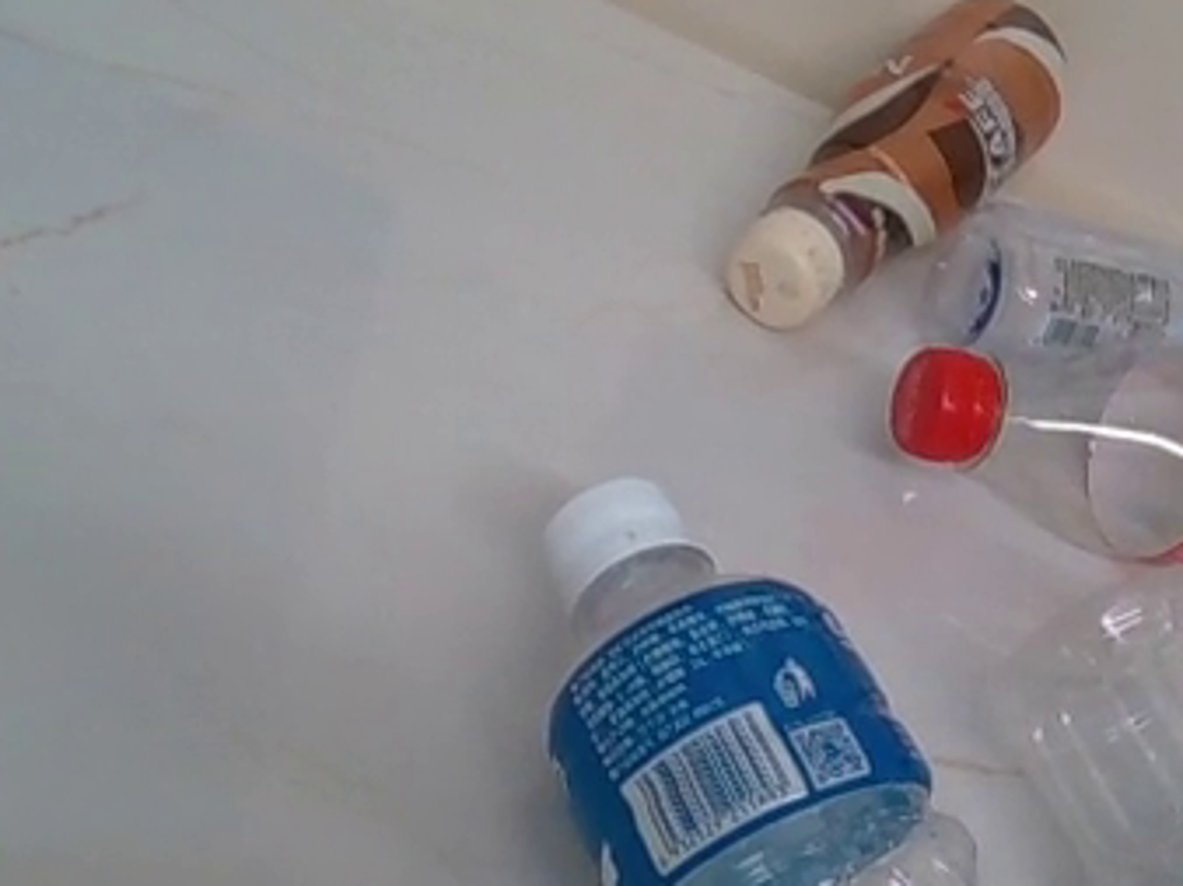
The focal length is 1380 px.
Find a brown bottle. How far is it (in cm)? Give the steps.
Pixel: (908, 152)
Opposite edges: (841, 110), (950, 229)
Apparent size = √((950 − 841)² + (229 − 110)²) = 161 px
Real size ≈ 5.1 cm
Distance = focal length × real size ÷ apparent size = 1380 × 5.1 ÷ 161 = 43.7 cm
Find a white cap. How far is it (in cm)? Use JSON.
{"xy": [614, 534], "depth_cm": 27.9}
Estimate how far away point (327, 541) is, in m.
0.308
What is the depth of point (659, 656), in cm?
24.8
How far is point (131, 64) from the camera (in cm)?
38.5
